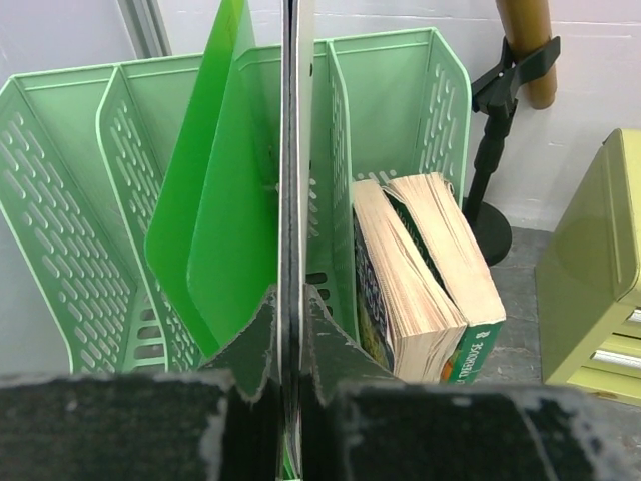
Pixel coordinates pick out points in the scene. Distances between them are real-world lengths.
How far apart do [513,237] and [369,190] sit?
0.313m

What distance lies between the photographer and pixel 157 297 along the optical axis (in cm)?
34.3

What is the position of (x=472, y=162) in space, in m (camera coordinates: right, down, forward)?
(0.183, -0.094, 0.532)

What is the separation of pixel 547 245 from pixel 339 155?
0.342m

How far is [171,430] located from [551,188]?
0.599 metres

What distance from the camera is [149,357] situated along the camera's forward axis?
1.475 ft

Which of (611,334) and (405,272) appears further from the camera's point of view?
(611,334)

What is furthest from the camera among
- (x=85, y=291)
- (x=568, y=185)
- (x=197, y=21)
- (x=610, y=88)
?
(x=568, y=185)

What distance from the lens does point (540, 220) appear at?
22.40 inches

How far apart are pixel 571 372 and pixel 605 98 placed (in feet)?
0.918

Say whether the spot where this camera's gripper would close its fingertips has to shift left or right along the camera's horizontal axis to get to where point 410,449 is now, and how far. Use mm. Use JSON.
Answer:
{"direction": "right", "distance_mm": 16}

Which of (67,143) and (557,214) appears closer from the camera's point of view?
(67,143)

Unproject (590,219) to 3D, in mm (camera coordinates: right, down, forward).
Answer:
(232, -18, 382)

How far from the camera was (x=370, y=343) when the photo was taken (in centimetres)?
33.8

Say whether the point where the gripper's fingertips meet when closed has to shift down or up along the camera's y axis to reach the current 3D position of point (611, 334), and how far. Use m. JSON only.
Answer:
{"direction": "down", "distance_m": 0.055}

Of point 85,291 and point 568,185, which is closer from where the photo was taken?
point 85,291

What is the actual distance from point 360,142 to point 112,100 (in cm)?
20.9

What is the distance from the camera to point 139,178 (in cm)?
33.1

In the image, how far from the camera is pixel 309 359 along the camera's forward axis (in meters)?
0.086

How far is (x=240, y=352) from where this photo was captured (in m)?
0.088

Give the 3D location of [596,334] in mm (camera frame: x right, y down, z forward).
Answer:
(217, 74, 349)

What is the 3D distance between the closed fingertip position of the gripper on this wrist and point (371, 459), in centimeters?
11.8

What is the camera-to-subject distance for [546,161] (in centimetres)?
52.3

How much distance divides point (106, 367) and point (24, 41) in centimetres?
29.8

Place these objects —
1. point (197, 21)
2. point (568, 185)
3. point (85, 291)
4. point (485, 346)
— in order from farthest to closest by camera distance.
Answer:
point (568, 185), point (197, 21), point (85, 291), point (485, 346)

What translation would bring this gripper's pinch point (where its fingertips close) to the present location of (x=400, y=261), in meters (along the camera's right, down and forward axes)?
(0.059, -0.006, 0.125)

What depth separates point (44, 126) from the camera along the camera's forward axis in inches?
13.23
